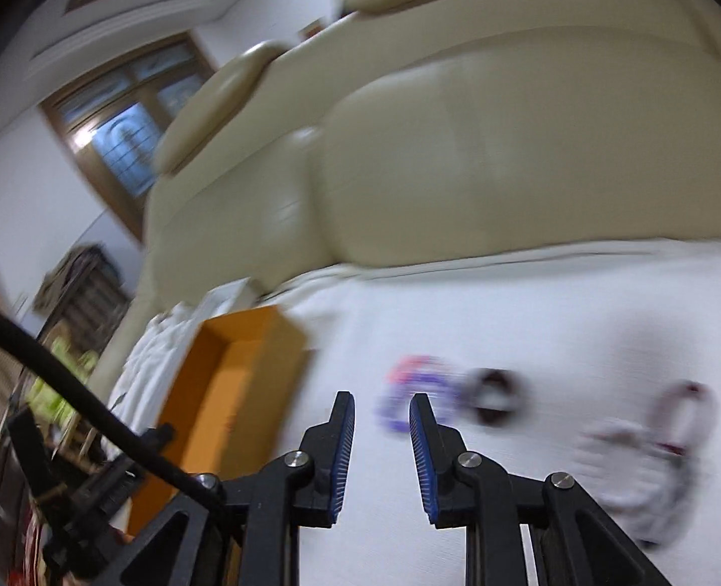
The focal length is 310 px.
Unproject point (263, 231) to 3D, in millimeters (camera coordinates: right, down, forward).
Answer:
(-165, -106, 502)

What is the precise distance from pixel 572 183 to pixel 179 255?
78.8 cm

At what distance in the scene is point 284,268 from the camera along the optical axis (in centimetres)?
50.4

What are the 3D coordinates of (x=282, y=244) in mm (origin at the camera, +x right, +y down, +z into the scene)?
(-127, -80, 491)

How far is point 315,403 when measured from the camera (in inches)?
11.64

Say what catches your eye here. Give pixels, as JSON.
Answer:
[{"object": "box", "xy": [233, 393]}, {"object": "black ring", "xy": [494, 398]}]

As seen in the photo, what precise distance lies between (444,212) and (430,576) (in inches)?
13.10

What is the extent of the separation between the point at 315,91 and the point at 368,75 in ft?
0.370

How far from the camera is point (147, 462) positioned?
0.047 m

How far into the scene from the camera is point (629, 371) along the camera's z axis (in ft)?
0.520

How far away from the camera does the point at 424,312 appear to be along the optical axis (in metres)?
0.313

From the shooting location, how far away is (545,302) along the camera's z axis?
0.243m

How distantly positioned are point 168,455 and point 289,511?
1.354 ft

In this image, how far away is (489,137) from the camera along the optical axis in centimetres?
26.5

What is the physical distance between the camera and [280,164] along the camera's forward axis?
0.484 metres

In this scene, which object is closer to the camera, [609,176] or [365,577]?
[365,577]

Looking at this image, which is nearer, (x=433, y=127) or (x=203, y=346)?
(x=433, y=127)

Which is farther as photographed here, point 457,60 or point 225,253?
point 225,253
